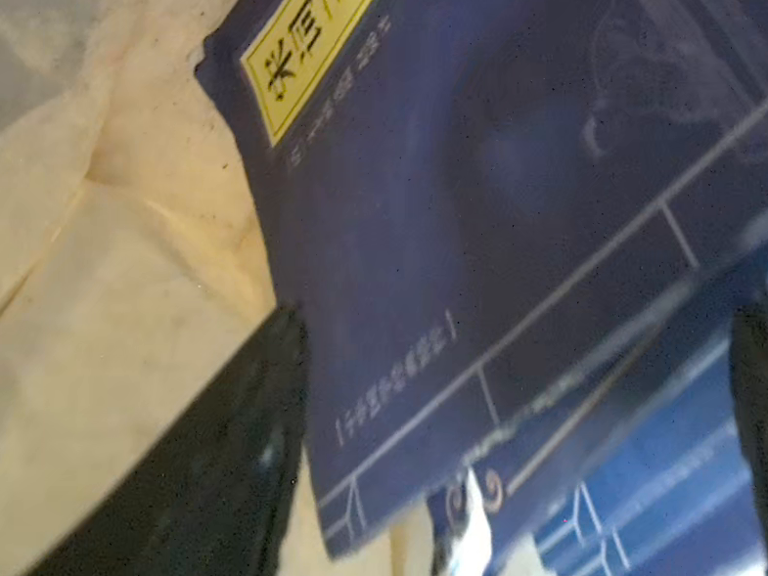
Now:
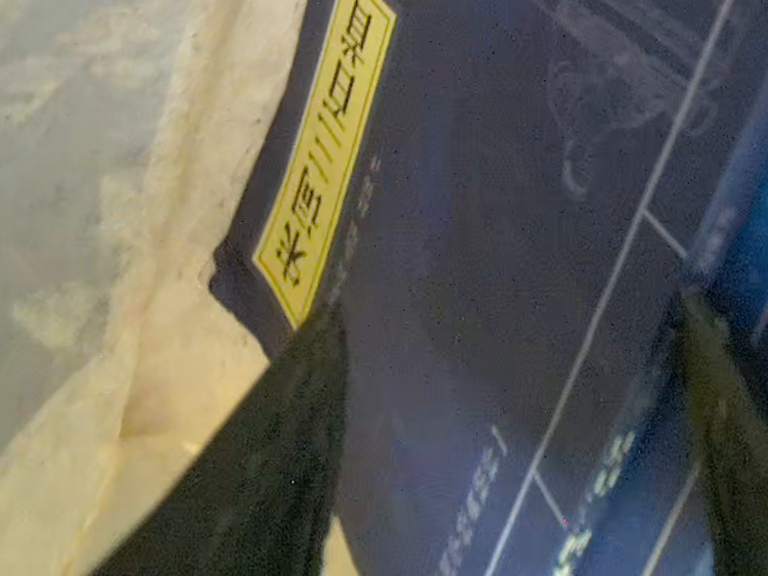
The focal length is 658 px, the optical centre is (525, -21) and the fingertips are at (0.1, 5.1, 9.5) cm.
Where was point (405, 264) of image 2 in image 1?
[394, 130]
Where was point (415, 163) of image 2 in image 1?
[427, 42]
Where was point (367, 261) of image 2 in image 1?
[356, 109]
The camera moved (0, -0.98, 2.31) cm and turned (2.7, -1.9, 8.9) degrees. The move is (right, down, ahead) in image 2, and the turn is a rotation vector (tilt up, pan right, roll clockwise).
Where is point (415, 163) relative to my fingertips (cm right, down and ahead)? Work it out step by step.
Match in image 1: (427, 42)
Lens distortion: small, but non-square pixels can throw off triangulation
Estimated depth ≈ 14.3 cm
Right of the camera ≈ -2.4 cm
Down from the camera ≈ 3.7 cm
From the fingertips = (right, down, depth) - fingertips = (-2.4, 3.7, 14.3) - (0.1, 5.1, 9.5) = (-2.5, -1.4, 4.8) cm
Would the fingertips close on that exact spot? no
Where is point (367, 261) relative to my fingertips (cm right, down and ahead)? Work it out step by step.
Match in image 1: (356, 109)
Lens distortion: small, but non-square pixels can throw off triangulation
Estimated depth ≈ 15.2 cm
Right of the camera ≈ -3.6 cm
Down from the camera ≈ 6.1 cm
From the fingertips = (right, down, depth) - fingertips = (-3.6, 6.1, 15.2) - (0.1, 5.1, 9.5) = (-3.7, 1.0, 5.7) cm
Would the fingertips close on that exact spot? no
